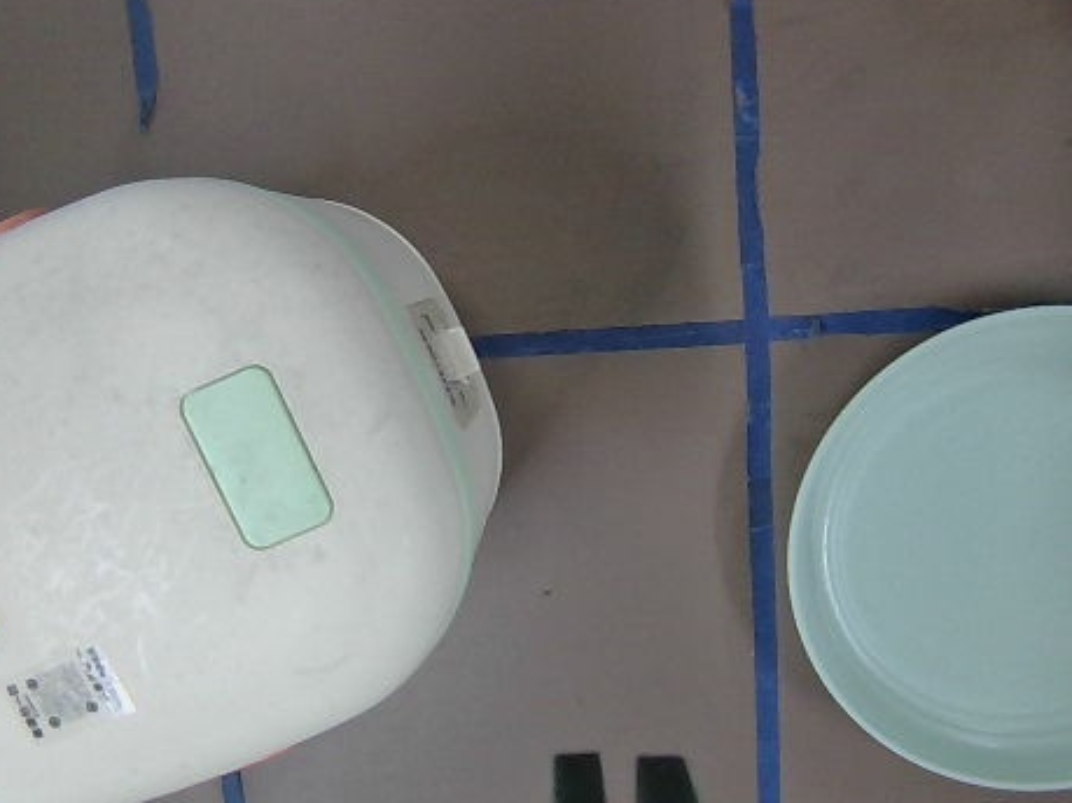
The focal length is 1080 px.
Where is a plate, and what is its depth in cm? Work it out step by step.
Location: (1035, 524)
Edges: (1033, 309), (1033, 787)
Size in the image = 787 - 309 = 478 px
Physical size ≈ 20.2 cm
Depth = focal length · physical size / size in the image = 1080 · 20.2 / 478 = 45.6 cm
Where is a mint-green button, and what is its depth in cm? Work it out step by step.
Location: (241, 426)
Edges: (219, 378), (292, 535)
Size in the image = √((292 - 219)² + (535 - 378)²) = 173 px
Physical size ≈ 4.5 cm
Depth = focal length · physical size / size in the image = 1080 · 4.5 / 173 = 28.1 cm
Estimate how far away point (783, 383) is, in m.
0.45
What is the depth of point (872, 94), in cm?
42.5
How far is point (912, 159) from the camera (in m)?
0.43
